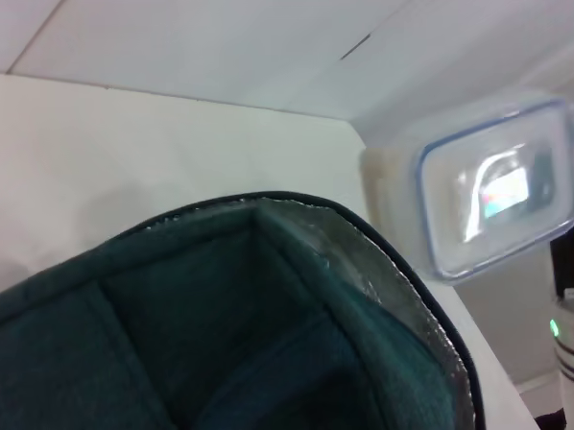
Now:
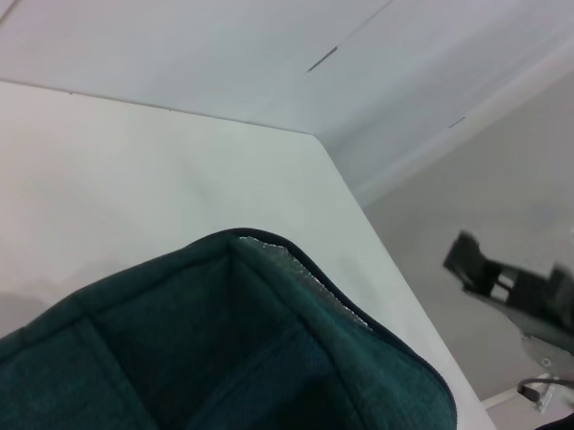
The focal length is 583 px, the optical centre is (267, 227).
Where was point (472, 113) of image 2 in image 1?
[509, 93]
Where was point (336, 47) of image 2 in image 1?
[369, 34]
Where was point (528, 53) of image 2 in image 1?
[567, 31]
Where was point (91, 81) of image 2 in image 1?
[130, 76]
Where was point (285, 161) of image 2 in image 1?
[317, 147]
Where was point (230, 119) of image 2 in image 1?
[263, 107]
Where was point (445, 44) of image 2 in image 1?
[480, 26]
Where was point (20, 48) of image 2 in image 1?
[63, 48]
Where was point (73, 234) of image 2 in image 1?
[115, 225]
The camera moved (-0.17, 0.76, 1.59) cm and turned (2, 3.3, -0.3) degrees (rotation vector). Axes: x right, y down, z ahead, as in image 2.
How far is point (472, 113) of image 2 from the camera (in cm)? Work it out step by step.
Same point in image 1: (509, 93)
Lens distortion: small
Without the rotation = (509, 93) rotated by (-2, -3.3, 0.3) degrees = (470, 118)
Parallax in y = 118 - 113 = 5 px, too small to triangulate
Estimated depth ≈ 125.9 cm
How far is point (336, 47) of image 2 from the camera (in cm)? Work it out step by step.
Same point in image 1: (369, 34)
Lens distortion: small
Without the rotation = (369, 34) rotated by (-2, -3.3, 0.3) degrees = (335, 58)
Parallax in y = 58 - 47 = 11 px
Pixels from centre = 58 - 227 = -169 px
Depth = (focal length · move down - pixels from centre · move ahead) / parallax = (583 · 0.76 - (-169) · 1.59) / 11 = (443.08 - (-268.71)) / 11 = 711.79 / 11 = 64.7 cm
